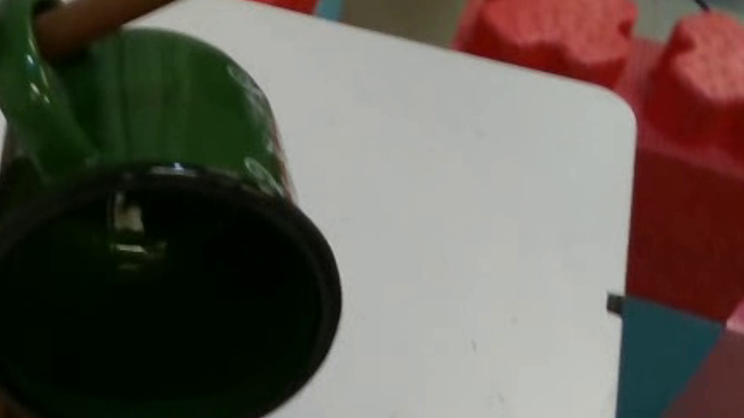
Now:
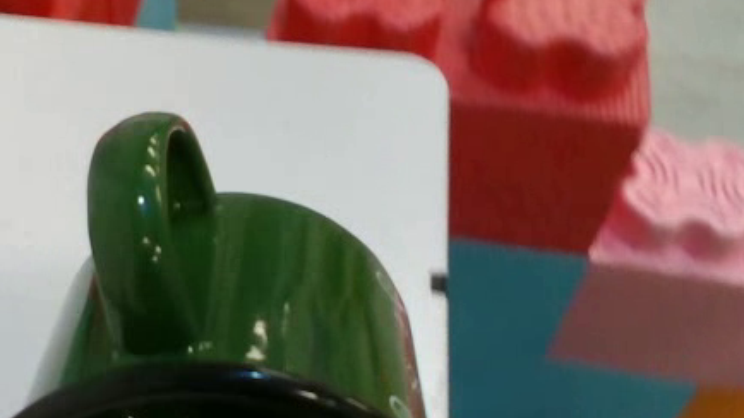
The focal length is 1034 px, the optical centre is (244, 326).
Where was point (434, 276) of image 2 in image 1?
[611, 296]
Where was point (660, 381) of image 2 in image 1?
out of view
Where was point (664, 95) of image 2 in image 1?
out of view
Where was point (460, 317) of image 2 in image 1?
hidden
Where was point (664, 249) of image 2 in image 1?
out of view
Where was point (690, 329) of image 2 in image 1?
out of view
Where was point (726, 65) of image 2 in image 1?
out of view
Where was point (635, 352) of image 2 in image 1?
out of view
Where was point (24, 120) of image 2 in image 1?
hidden
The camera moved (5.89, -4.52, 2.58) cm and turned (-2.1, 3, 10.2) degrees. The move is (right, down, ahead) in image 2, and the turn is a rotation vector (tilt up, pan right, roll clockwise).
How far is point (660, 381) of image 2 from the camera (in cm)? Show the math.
In image 1: out of view, so can't triangulate
Depth ~ 97.3 cm
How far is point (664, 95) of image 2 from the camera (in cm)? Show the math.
In image 1: out of view, so can't triangulate
Depth ~ 152.5 cm
